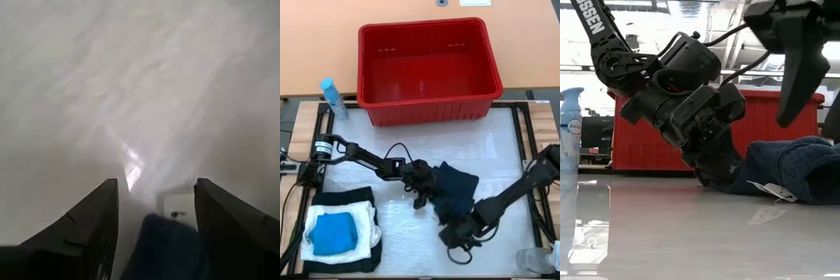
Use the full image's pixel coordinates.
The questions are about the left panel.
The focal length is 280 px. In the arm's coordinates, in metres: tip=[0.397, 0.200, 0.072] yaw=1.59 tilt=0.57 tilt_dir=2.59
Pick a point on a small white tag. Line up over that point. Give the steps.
Small white tag: pixel (178, 204)
Going straight down, the gripper lands at: (111, 186)
Error right in the picture ≈ 0.049 m
Error up in the picture ≈ -0.012 m
Picture right, in the arm's axes = (cos(yaw), sin(yaw)) = (cos(1.59), sin(1.59)) = (-0.019, 1.000)
Picture up, in the arm's axes = (-sin(yaw), cos(yaw)) = (-1.000, -0.019)
Move = error right · picture right + error up · picture up = 0.049 · (-0.019, 1.000) + (-0.012) · (-1.000, -0.019) = (0.011, 0.049) m
New position = tip + move = (0.397, 0.200) + (0.011, 0.049) = (0.408, 0.249) m
Length of the move = √(0.011² + 0.049²) = 0.050 m
Lined up before the move (within 0.02 m)? 0.050 ≥ 0.02, so no
